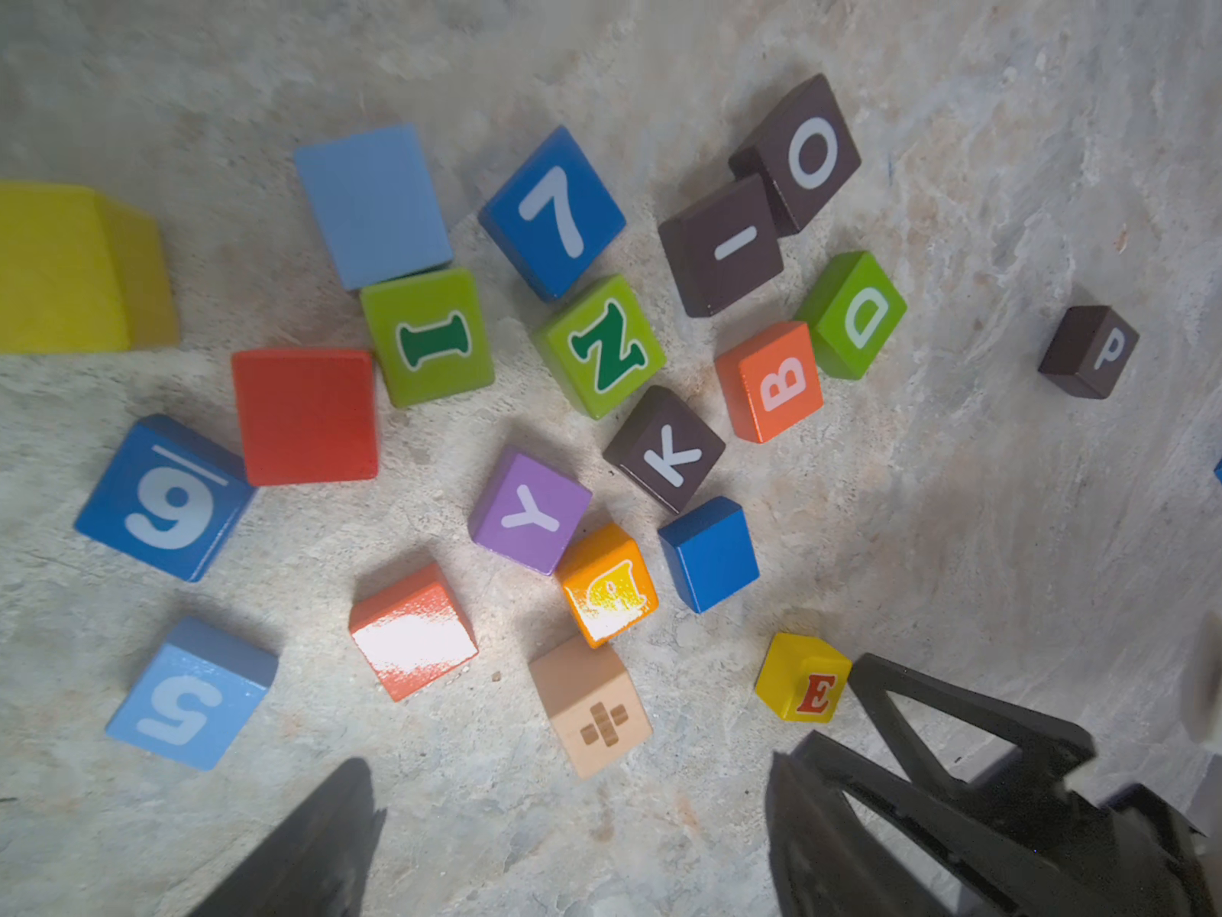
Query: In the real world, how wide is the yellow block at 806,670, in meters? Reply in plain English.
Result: The span of the yellow block at 806,670 from edge to edge is 0.034 m.
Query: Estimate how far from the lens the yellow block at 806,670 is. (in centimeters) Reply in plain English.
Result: The yellow block at 806,670 lies at roughly 21.3 cm from the camera.
